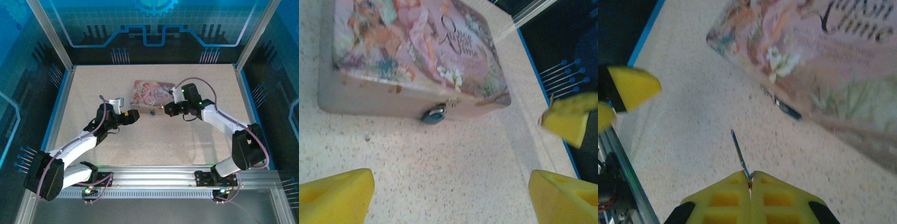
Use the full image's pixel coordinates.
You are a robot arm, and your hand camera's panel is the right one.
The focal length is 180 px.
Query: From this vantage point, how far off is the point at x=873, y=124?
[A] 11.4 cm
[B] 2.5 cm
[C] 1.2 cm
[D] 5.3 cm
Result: A
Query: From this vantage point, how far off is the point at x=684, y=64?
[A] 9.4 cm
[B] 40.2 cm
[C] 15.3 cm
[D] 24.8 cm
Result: B
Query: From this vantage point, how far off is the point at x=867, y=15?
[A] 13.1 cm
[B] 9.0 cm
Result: A
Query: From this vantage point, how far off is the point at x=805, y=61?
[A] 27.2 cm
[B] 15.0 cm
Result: B
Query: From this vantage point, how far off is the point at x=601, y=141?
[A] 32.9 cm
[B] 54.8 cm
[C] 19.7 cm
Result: B
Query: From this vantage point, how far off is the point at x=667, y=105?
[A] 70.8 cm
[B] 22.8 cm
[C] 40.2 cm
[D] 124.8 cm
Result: C
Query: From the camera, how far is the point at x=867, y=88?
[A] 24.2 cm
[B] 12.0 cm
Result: B
